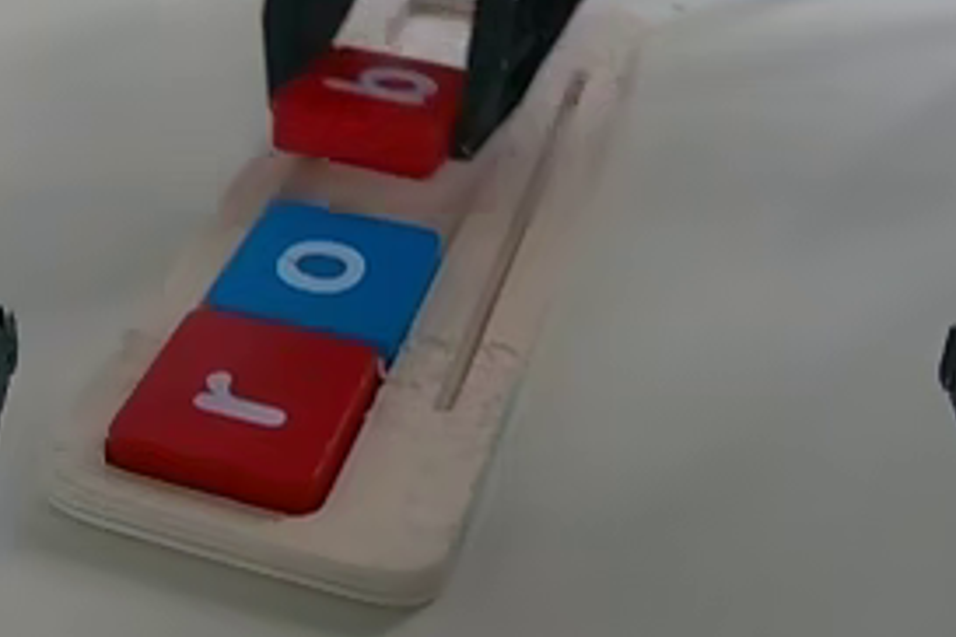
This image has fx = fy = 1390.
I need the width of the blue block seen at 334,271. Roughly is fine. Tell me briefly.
Probably around 3 cm.
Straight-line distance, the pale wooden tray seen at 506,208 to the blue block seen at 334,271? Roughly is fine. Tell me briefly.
Approximately 4 cm.
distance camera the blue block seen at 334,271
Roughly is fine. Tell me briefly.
Estimated at 21 cm.
